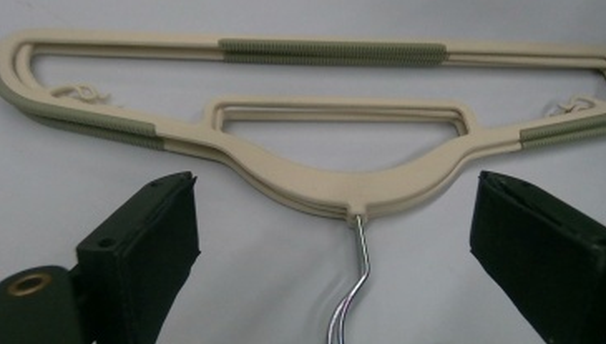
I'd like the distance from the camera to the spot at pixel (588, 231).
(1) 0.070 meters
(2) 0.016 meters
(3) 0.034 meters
1

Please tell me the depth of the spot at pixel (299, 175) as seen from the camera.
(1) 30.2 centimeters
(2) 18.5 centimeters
2

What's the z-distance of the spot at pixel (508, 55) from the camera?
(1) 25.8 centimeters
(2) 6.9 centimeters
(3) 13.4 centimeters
1

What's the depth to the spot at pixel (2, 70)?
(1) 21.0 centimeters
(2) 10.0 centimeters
1

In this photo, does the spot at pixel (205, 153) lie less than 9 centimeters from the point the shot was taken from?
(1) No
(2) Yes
1

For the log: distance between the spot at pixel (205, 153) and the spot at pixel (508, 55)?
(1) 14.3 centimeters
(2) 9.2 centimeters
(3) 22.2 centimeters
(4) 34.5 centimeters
3

